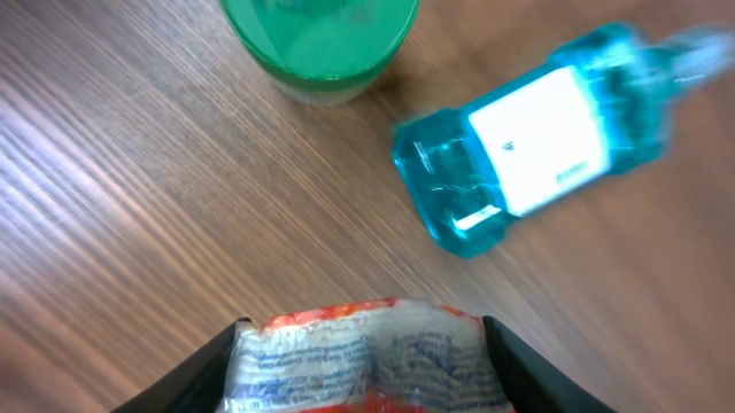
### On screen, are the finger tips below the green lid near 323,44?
Yes.

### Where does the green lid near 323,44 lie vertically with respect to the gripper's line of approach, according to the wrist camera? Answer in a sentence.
In the wrist view, the vertical jog that puts the tool tip in line with the green lid near 323,44 is 67 mm up.

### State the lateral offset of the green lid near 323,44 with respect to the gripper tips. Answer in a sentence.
I need to move sideways to line up with the green lid near 323,44, and the move is 14 mm left.

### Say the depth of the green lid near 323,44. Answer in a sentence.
In this image, the depth of the green lid near 323,44 is roughly 124 mm.

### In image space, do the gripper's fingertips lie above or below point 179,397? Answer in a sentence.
The gripper's fingertips appear above point 179,397 in the picture.

